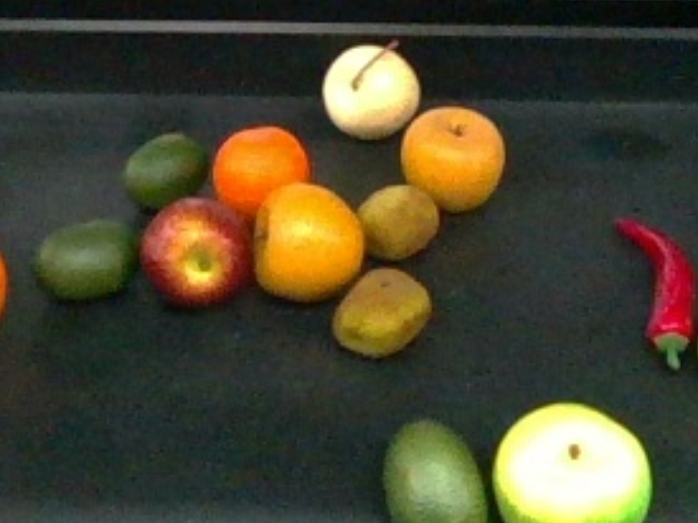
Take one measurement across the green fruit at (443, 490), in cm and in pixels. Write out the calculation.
Real size: about 5.4 cm
Opposite edges: (387, 505), (480, 481)
Apparent size = sqrt((480 - 387)^2 + (505 - 481)^2) = 96 px
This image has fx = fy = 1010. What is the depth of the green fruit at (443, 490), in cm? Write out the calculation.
Depth = focal length * real size / apparent size = 1010 * 5.4 / 96 = 56.8 cm
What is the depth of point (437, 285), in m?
0.772
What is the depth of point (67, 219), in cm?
85.9
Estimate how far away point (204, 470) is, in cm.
61.9
